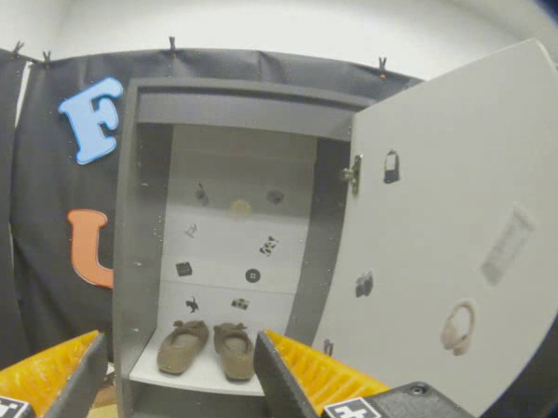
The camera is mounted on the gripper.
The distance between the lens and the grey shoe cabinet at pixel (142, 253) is 52.3 centimetres.
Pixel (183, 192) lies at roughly 71.7 centimetres from the camera.
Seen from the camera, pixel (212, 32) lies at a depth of 101.8 centimetres.
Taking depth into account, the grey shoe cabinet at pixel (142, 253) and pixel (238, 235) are 26.3 centimetres apart.
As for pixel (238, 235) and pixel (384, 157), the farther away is pixel (238, 235).
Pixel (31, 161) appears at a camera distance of 80.7 centimetres.
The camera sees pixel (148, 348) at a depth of 59.5 centimetres.
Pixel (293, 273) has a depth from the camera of 75.5 centimetres.
